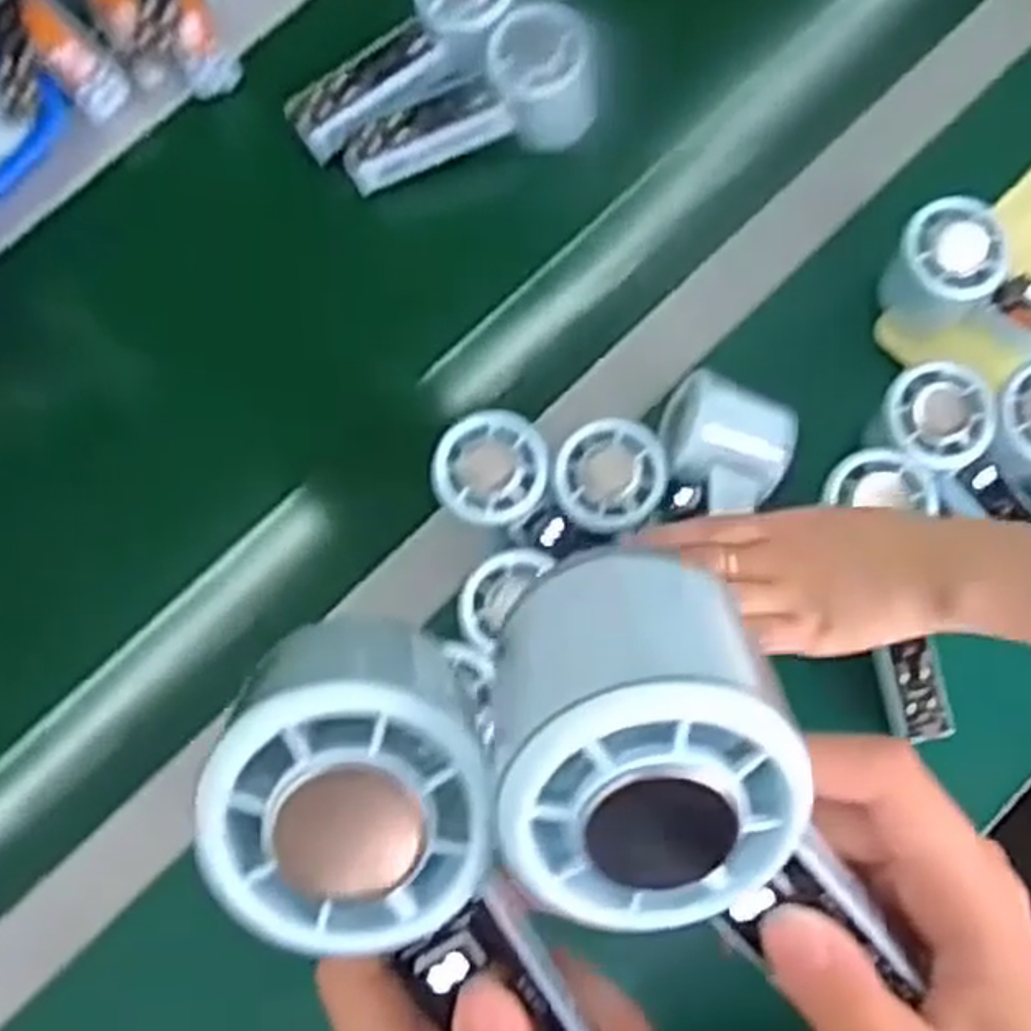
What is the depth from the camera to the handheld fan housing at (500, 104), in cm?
66.5
